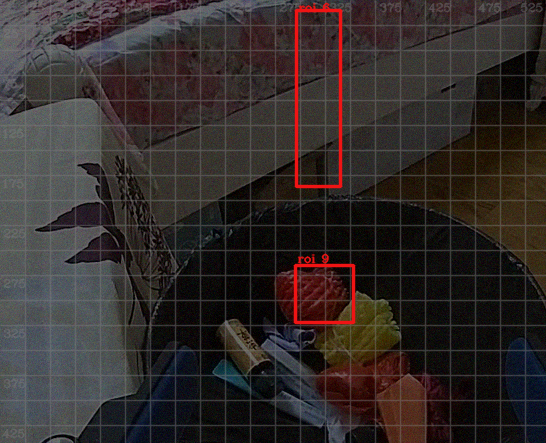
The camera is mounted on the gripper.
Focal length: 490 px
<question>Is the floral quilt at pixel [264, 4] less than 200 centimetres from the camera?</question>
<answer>Yes.</answer>
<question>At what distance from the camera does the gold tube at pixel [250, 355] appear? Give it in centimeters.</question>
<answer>36.6 centimetres.</answer>
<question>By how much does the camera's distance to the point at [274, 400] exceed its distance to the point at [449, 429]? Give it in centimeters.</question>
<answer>5.3 centimetres.</answer>
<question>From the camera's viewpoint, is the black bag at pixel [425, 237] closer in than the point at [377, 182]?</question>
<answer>Yes.</answer>
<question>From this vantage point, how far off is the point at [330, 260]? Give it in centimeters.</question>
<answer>43.0 centimetres.</answer>
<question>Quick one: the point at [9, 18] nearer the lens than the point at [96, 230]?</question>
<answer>No.</answer>
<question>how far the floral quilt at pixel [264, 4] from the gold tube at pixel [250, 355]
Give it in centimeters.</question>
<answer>69.1 centimetres.</answer>
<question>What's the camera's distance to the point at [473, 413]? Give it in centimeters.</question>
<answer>30.4 centimetres.</answer>
